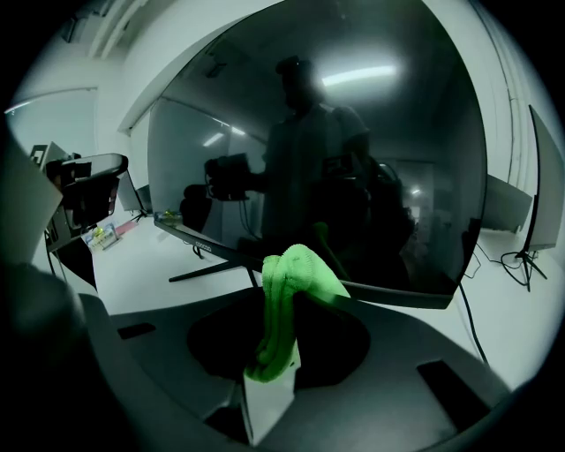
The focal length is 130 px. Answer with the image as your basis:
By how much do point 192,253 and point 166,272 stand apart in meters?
0.096

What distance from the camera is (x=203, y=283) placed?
0.260 meters

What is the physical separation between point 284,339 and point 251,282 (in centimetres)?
18.3

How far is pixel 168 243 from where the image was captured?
44.1 cm

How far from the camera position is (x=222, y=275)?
0.900 ft

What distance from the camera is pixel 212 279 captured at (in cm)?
26.9

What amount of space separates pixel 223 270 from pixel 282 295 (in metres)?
0.249

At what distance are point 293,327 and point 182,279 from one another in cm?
32.2

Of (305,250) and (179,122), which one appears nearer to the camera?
(305,250)

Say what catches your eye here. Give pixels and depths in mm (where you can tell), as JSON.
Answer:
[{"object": "monitor", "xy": [353, 159]}, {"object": "cloth", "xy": [287, 300], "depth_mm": 90}]

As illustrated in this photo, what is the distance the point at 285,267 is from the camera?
0.306 feet

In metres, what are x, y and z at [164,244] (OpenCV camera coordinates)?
(-0.475, 0.086, 0.429)

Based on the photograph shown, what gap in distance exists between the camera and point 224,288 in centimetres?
24.5

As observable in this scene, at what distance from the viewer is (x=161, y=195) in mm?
244

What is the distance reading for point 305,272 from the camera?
89 mm

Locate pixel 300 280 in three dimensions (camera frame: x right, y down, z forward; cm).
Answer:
(1.2, 4.0, 8.8)
